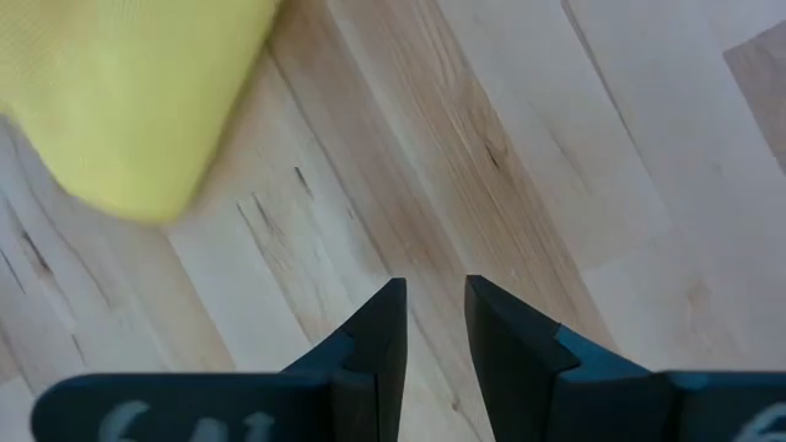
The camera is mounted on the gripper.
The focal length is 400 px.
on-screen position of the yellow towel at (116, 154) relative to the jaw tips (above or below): above
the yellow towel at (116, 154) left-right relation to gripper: left
